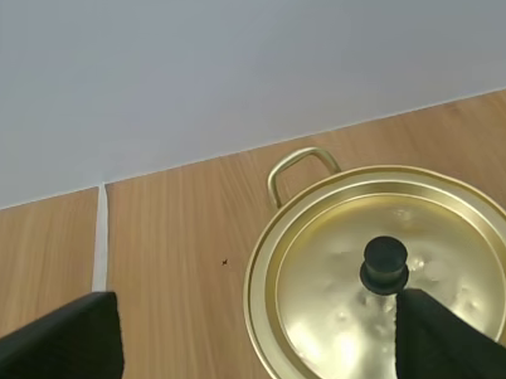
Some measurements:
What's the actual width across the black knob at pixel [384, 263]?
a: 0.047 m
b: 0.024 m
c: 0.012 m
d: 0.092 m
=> b
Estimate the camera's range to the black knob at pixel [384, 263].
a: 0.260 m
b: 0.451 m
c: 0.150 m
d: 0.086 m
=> a
